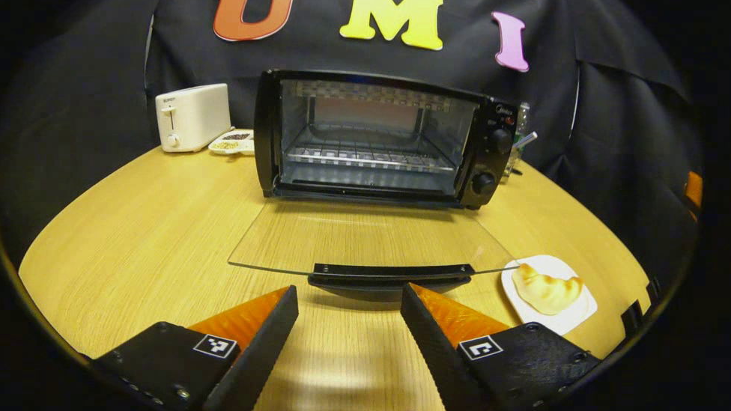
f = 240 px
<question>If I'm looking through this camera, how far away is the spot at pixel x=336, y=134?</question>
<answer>~16.9 inches</answer>
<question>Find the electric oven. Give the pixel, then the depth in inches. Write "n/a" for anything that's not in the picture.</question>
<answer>x=383, y=138, 17.4 inches</answer>
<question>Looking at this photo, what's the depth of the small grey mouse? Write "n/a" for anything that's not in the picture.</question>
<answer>n/a</answer>
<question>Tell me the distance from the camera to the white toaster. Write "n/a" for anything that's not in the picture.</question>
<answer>~13.9 inches</answer>
